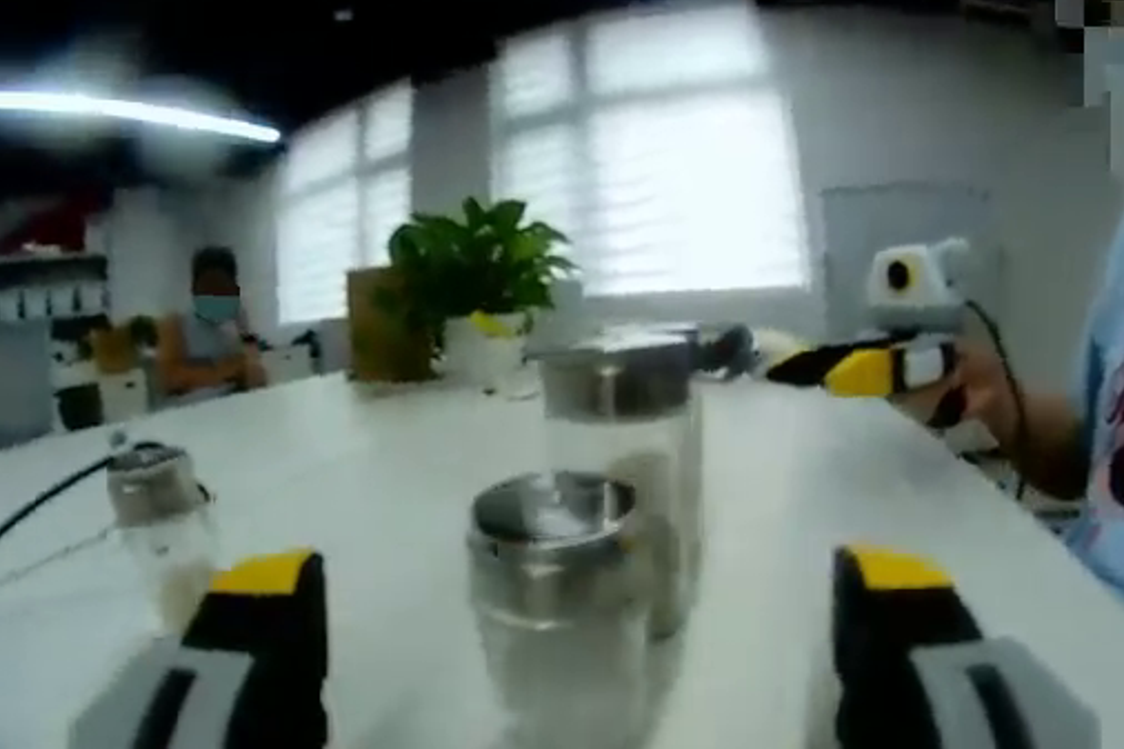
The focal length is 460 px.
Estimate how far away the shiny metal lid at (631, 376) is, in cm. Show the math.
Actual span: about 5.4 cm
Opposite edges: (540, 376), (691, 376)
Apparent span = 691 - 540 = 151 px
Distance from the camera = focal length * actual span / apparent span = 460 * 5.4 / 151 = 16.5 cm
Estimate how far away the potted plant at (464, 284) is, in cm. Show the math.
Actual span: about 31.1 cm
Opposite edges: (428, 331), (525, 207)
Apparent span = sqrt((525 - 428)^2 + (331 - 207)^2) = 157 px
Distance from the camera = focal length * actual span / apparent span = 460 * 31.1 / 157 = 91.1 cm
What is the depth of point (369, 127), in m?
3.008
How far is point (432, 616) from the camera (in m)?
0.181
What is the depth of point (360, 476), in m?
0.370
